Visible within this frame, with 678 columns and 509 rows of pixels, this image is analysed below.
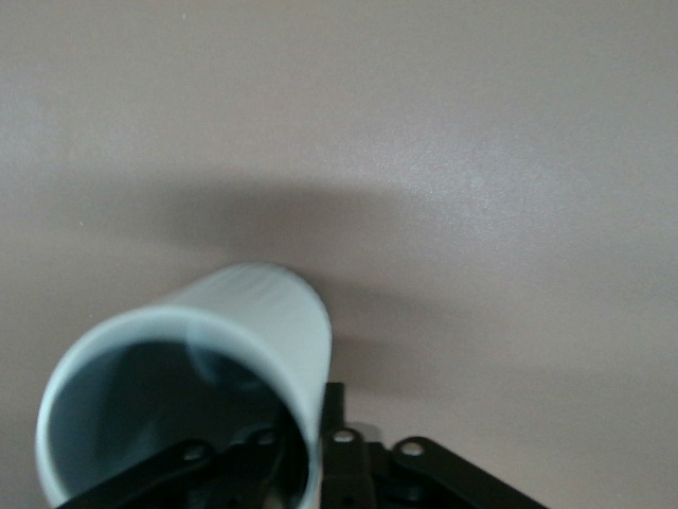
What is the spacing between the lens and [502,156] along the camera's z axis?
0.189 meters

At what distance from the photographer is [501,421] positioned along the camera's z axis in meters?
0.206

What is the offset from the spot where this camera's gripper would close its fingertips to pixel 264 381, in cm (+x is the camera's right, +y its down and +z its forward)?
(-2.7, 0.1, 3.6)

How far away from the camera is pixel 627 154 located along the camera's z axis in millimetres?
185

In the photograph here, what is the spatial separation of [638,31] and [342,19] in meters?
0.130

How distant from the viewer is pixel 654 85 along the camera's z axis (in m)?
0.181

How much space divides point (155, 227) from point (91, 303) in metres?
0.054

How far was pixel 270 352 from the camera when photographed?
131mm

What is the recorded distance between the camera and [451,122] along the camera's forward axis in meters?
0.188

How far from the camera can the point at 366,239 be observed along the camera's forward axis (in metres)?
0.198

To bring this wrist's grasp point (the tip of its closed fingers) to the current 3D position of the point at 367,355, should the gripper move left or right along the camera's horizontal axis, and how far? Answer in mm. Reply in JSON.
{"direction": "right", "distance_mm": 24}

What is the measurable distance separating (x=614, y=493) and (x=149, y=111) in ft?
0.986

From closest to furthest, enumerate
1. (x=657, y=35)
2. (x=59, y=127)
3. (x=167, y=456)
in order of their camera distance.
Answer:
(x=167, y=456), (x=657, y=35), (x=59, y=127)

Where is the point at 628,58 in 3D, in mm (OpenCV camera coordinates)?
(127, -87, 180)

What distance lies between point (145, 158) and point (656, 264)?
9.82 inches

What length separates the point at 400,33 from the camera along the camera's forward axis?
0.604ft

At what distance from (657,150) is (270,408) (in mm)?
217

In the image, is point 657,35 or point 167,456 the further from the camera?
point 657,35

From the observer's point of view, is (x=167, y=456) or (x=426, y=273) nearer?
(x=167, y=456)

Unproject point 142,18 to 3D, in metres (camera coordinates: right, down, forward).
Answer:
(-0.093, -0.111, 0.190)

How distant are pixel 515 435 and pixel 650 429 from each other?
0.066 m

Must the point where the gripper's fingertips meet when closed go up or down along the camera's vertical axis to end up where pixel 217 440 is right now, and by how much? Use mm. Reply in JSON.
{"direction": "down", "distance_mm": 25}

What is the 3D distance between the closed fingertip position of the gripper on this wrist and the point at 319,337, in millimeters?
28

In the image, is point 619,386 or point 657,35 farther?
point 619,386

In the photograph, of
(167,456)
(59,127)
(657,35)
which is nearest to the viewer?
(167,456)

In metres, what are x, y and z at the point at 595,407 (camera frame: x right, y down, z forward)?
(0.127, 0.076, 0.202)

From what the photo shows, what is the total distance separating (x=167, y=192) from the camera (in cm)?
20.1
